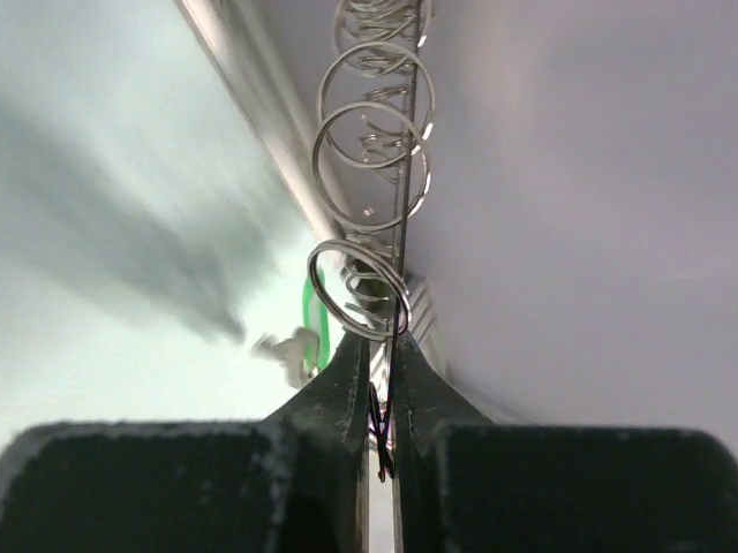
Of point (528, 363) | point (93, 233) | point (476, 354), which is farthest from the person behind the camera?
point (476, 354)

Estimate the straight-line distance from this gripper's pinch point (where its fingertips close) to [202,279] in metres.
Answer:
0.09

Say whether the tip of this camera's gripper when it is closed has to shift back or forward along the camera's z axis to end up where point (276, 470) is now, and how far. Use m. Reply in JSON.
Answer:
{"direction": "back", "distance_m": 0.117}

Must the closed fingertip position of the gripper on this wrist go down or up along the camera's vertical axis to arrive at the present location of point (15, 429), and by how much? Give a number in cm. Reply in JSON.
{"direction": "down", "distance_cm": 3.2}

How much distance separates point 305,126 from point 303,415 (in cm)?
17.6

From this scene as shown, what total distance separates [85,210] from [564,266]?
223 millimetres

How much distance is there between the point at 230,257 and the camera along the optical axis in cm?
21.5

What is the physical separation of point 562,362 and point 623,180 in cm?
21.6

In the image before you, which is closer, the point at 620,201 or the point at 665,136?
the point at 665,136

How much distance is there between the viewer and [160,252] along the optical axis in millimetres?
184

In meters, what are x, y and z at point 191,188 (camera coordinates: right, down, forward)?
(-0.065, -0.032, 0.185)

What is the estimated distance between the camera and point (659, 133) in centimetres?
16.3

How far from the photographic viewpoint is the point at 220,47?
175 millimetres

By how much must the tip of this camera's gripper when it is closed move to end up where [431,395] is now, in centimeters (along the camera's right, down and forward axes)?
(0.7, 0.4, -6.0)

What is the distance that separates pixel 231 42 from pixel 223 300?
0.10m

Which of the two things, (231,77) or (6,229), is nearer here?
(6,229)

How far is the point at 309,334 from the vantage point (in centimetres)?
26.9

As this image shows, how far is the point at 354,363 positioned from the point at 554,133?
0.436 ft

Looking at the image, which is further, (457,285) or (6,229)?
(457,285)

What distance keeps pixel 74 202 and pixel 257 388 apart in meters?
0.15

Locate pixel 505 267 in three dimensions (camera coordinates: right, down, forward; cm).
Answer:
(8.4, -0.5, 30.2)

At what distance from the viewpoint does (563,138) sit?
0.618ft

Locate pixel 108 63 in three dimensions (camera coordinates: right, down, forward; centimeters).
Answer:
(-7.5, -6.1, 14.4)

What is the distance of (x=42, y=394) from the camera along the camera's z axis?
0.544 feet

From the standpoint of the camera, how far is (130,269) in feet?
0.58

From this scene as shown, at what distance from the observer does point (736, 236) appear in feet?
0.60

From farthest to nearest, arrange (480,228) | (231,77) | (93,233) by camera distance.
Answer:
(480,228) → (231,77) → (93,233)
